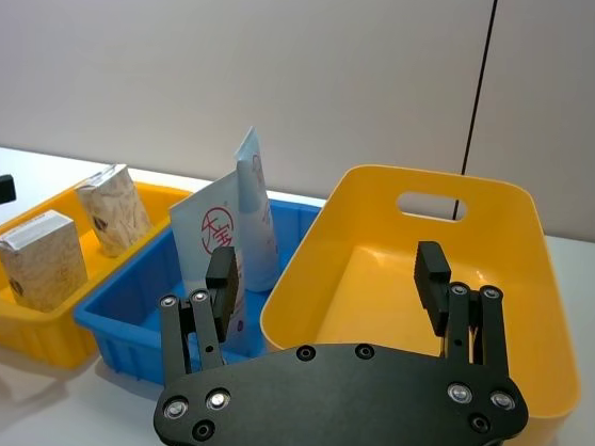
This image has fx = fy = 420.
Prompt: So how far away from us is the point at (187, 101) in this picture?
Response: Somewhere near 622 millimetres.

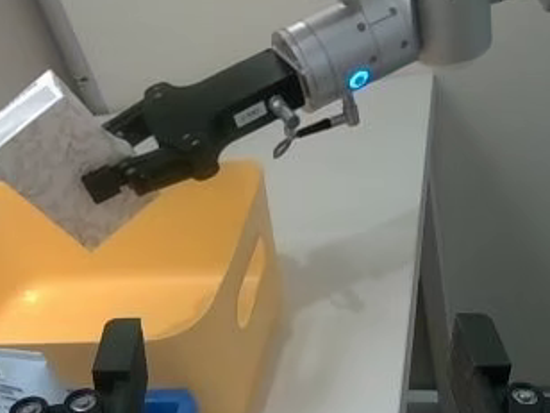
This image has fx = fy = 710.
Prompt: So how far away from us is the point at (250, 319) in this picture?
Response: Somewhere near 484 millimetres.

